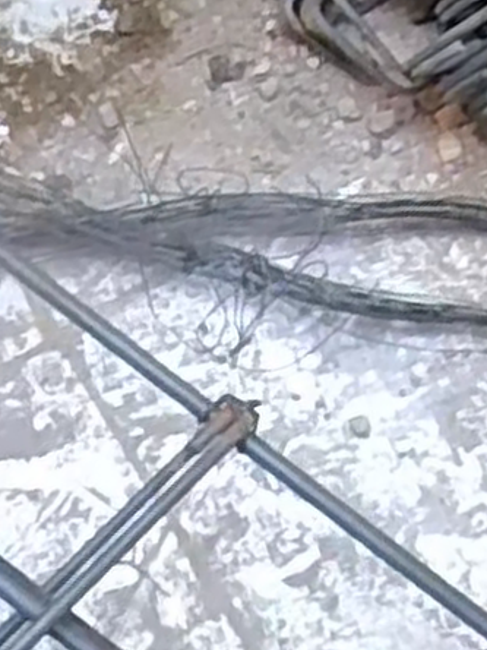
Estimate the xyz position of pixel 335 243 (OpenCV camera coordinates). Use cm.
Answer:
(5.0, -4.4, 59.3)

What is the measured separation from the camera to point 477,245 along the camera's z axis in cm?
59.8

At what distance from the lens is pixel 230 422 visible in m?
0.40

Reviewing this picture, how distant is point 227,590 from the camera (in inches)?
21.13

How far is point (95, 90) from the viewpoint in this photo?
633mm

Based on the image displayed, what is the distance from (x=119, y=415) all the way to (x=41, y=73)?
212mm

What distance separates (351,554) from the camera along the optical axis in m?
0.54

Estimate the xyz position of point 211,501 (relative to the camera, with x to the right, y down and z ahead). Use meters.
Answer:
(-0.016, 0.089, 0.551)

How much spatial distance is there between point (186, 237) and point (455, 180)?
15.4 cm

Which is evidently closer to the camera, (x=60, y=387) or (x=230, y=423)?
(x=230, y=423)

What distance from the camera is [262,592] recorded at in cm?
53.7

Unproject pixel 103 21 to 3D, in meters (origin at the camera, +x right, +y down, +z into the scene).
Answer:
(-0.083, -0.180, 0.645)

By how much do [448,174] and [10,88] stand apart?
25.6 cm

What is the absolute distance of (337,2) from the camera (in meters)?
0.59

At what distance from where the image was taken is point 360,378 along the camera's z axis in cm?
57.4

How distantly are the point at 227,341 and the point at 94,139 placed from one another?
143 mm

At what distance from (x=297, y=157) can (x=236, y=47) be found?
0.08 meters

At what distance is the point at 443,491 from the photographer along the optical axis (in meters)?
0.55

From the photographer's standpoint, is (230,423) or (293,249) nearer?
(230,423)

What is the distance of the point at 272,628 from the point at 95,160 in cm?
27.3
